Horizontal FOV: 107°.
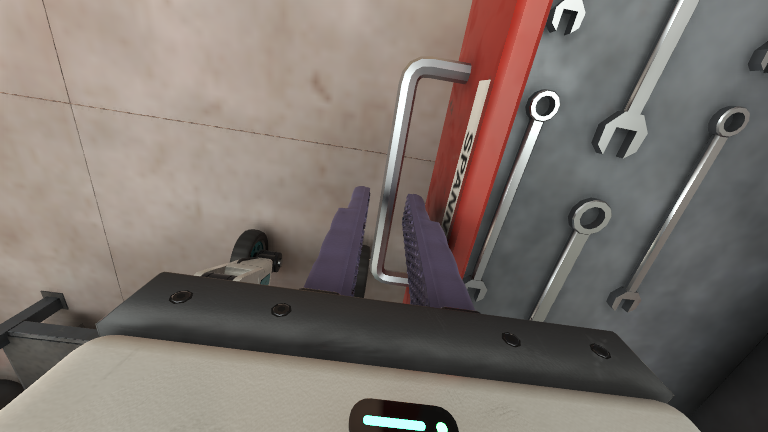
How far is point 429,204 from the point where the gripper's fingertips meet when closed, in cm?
4.5

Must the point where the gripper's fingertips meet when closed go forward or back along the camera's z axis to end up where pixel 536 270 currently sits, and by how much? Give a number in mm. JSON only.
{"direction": "forward", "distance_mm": 66}

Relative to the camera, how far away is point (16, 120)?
36.74 inches

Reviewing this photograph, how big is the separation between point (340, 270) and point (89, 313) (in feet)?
5.858

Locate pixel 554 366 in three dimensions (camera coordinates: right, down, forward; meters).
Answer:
(0.040, 0.036, 0.067)

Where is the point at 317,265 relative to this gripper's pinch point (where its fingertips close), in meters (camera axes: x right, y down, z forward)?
(-0.027, 0.026, -0.102)

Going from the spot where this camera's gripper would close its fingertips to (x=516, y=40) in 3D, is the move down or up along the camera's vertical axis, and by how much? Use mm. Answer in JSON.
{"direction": "up", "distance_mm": 68}

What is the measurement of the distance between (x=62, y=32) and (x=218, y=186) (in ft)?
1.925

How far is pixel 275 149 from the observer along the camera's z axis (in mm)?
964

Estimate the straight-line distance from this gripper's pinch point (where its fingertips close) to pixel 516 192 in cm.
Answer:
11.8

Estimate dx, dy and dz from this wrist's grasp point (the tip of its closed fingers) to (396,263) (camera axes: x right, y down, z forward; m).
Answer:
(0.049, 0.199, 0.936)

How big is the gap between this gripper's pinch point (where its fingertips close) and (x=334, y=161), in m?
0.811

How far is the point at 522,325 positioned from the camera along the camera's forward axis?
0.078 metres

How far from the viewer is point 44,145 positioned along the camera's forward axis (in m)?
0.965

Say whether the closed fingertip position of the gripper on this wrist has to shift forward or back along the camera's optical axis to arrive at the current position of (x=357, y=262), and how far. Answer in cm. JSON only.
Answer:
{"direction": "back", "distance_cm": 9.0}

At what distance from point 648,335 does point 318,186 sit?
91.1 centimetres

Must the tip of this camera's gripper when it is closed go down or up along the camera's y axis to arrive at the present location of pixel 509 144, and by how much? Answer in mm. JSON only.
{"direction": "up", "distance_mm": 50}

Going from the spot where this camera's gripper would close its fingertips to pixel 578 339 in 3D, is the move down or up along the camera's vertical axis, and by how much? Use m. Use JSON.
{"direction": "down", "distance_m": 0.041}

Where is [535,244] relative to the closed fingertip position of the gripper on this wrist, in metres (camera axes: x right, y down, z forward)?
(0.139, 0.034, 0.055)

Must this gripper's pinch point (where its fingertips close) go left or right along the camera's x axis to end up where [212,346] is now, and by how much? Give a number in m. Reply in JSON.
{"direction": "left", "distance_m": 0.038}
